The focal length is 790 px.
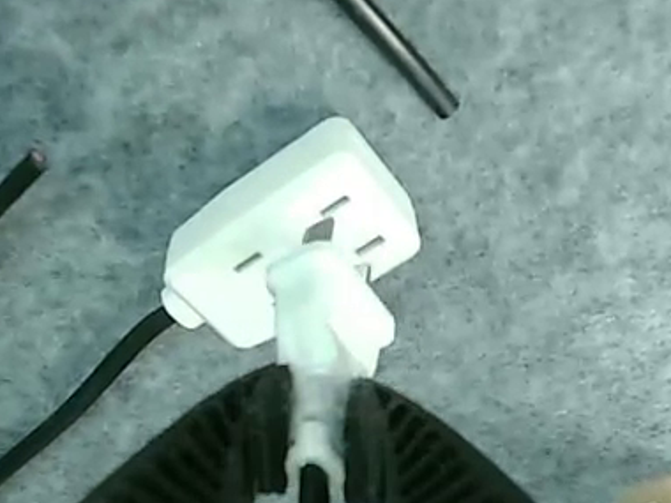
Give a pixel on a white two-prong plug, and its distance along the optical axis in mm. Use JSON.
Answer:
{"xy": [325, 320], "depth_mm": 131}

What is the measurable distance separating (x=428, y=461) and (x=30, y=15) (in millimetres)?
110

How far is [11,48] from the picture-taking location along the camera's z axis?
0.155 meters

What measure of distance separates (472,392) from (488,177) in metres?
0.062

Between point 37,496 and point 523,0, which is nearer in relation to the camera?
point 523,0

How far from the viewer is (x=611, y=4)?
156mm

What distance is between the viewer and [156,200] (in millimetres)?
174

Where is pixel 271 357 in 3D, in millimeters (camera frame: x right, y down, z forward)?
(-16, 26, 197)

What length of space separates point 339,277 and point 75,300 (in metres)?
0.079

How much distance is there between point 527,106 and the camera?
0.167m

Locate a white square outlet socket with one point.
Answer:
(290, 237)

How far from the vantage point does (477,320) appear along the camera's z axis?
0.195 meters

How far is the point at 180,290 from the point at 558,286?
90mm

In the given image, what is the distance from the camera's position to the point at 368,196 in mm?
157

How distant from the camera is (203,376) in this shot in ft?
0.654

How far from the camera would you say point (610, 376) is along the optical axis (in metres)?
0.207

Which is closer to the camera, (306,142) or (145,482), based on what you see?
(145,482)

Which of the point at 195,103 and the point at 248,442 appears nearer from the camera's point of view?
the point at 248,442

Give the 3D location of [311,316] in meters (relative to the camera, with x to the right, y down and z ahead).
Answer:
(-0.004, 0.011, 0.131)
